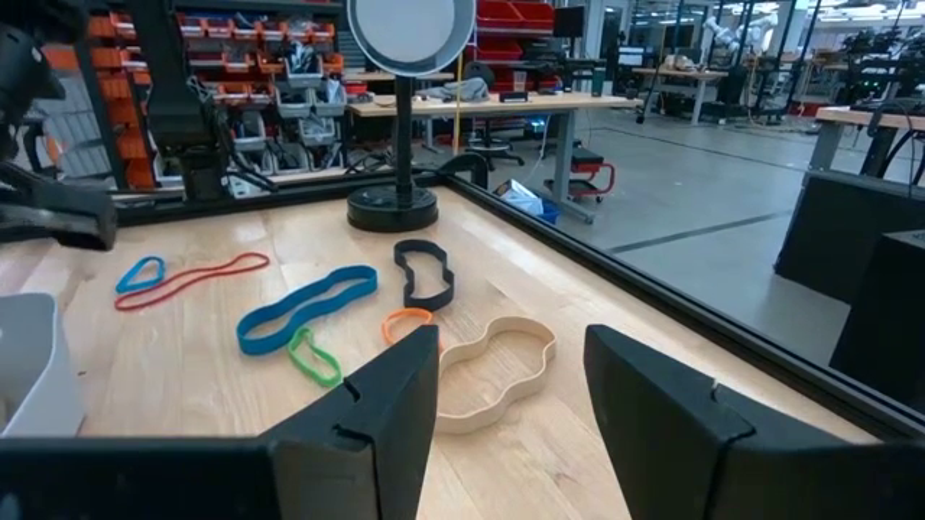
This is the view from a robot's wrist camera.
The straight-line distance between the gripper tips and the desk lamp at pixel x=412, y=33 is 43 cm.
